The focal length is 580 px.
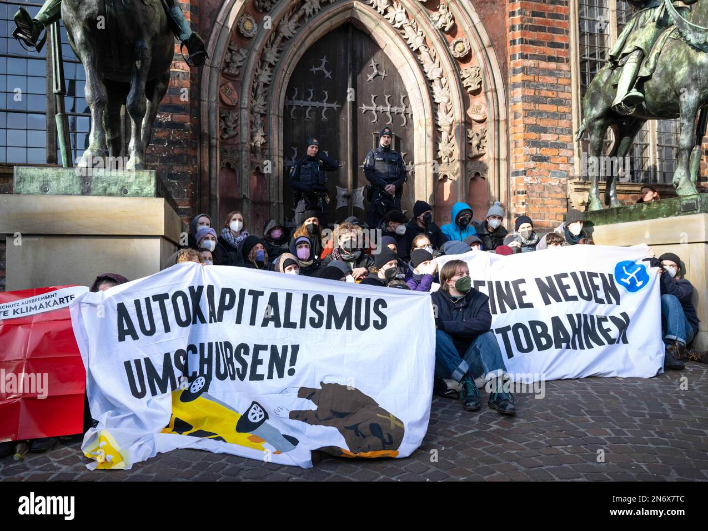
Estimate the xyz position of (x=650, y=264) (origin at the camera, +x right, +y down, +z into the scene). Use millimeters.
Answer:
(3190, -15, 6221)

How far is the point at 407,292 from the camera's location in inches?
176

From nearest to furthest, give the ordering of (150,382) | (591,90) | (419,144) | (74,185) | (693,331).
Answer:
(150,382)
(74,185)
(693,331)
(591,90)
(419,144)

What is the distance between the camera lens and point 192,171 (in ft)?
30.1

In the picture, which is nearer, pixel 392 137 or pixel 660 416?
pixel 660 416

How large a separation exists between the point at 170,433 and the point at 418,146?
325 inches

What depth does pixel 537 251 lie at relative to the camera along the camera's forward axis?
6.21m

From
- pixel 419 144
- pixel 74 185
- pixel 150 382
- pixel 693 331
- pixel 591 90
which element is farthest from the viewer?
pixel 419 144

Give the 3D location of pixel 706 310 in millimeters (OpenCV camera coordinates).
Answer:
(4009, 509, 6588)

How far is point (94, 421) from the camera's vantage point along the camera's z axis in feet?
13.1

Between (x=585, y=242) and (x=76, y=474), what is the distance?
658 centimetres

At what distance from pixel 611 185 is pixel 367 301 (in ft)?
20.8

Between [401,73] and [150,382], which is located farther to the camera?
[401,73]

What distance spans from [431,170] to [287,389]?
7534 mm

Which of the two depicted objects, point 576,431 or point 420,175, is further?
point 420,175

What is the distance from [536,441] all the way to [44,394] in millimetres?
3296

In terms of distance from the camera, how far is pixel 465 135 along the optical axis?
35.7 ft

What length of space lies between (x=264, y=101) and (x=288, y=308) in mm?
6652

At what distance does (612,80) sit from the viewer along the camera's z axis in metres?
8.24

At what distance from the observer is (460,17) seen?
35.3 feet

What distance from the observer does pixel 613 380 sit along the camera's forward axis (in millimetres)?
5538

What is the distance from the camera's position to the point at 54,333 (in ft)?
13.0

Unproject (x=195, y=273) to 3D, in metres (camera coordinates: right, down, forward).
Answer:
(-1.19, 0.06, 4.32)
